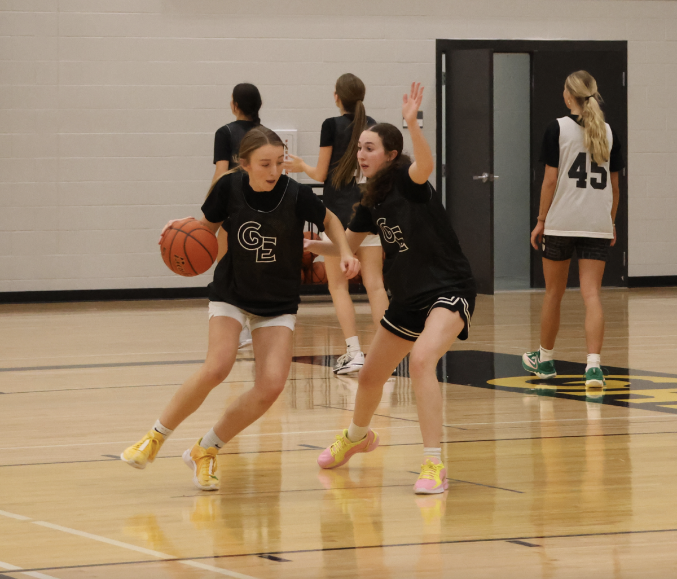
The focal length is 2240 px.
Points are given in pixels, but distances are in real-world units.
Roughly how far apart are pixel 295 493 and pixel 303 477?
1.65 feet

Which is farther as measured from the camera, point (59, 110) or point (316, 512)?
point (59, 110)

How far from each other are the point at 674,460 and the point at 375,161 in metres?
1.53

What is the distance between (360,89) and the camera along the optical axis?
12625 mm

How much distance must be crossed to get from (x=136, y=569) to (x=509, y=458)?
2.85m

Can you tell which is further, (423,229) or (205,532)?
(423,229)

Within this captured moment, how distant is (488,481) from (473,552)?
168 centimetres

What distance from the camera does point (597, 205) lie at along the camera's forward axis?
11836 mm

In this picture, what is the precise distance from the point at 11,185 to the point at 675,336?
8.16 meters

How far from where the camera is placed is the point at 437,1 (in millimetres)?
23578

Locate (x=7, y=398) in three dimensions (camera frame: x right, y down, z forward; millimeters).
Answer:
(-1630, 538, 11031)

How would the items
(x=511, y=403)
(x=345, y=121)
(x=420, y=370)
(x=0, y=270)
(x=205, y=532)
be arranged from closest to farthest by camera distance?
1. (x=205, y=532)
2. (x=420, y=370)
3. (x=511, y=403)
4. (x=345, y=121)
5. (x=0, y=270)

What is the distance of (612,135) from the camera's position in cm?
1212

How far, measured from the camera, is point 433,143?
23922 mm

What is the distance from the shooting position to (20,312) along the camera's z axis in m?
20.0

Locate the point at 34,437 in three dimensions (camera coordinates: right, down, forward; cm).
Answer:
(-124, 60, 914)

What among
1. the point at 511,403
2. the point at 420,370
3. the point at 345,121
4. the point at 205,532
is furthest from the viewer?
the point at 345,121

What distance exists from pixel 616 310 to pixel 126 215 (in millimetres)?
5344

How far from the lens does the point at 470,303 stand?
7.85 metres

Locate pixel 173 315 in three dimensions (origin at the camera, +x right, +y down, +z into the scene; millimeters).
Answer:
(-1440, 224, 19531)

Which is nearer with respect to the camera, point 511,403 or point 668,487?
point 668,487

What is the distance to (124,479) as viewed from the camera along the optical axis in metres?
7.74

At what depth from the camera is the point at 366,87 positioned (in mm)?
22875
